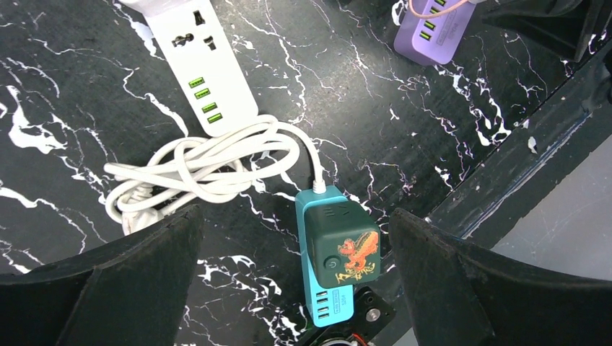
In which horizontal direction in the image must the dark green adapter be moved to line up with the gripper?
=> left
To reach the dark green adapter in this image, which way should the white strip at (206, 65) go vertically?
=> down
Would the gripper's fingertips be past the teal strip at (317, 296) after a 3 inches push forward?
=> yep
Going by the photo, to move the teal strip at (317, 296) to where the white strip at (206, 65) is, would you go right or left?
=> left
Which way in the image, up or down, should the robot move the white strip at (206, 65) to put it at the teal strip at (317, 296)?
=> down
